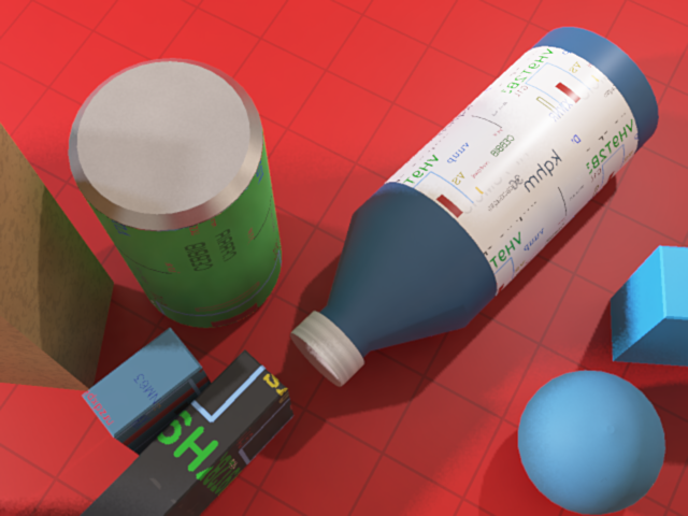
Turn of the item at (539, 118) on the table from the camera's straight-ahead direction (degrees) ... 43
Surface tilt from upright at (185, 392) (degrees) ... 0
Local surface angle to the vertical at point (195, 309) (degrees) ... 0
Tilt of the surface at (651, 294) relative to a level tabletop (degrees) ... 90
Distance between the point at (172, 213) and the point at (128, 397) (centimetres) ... 7.8
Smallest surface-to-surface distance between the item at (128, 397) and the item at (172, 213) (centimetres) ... 1.8
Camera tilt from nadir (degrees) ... 21
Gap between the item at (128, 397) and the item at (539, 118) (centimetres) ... 3.7
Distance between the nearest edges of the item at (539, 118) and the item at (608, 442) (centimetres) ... 3.9
